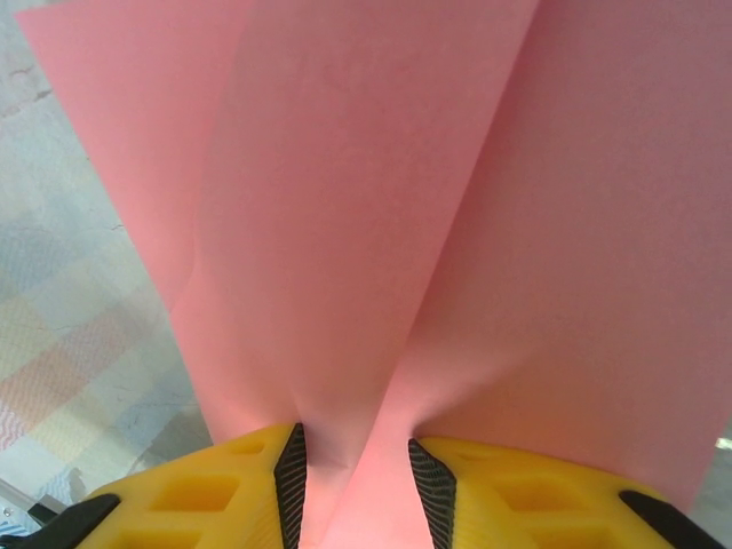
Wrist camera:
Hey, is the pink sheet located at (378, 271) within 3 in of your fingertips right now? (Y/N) Y.
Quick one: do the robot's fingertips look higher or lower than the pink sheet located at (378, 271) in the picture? Lower.
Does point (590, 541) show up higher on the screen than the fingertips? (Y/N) N.
